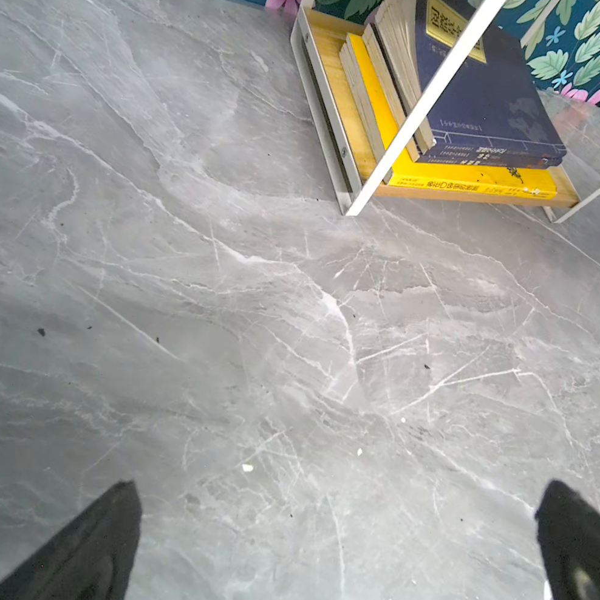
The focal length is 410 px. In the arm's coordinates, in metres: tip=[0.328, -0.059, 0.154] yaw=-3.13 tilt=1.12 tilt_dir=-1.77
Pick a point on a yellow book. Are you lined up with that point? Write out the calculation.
Yellow book: at (468, 179)
Spot straight below the gripper: (220, 549)
Gap right in the image ≈ 0.161 m
Gap up in the image ≈ 0.252 m
Image right, in the arm's axes = (cos(yaw), sin(yaw)) = (cos(-3.13), sin(-3.13)) = (-1.000, -0.012)
Image up, in the arm's axes = (-sin(yaw), cos(yaw)) = (0.012, -1.000)
Move = gap right × image right + gap up × image up = 0.161 × (-1.000, -0.012) + 0.252 × (0.012, -1.000) = (-0.158, -0.254) m
Goal = tip + move = (0.328, -0.059) + (-0.158, -0.254) = (0.170, -0.313) m
Distance to move = √((-0.158)² + (-0.254)²) = 0.299 m
Lined up (within 0.02 m)? 0.299 ≥ 0.02, so no
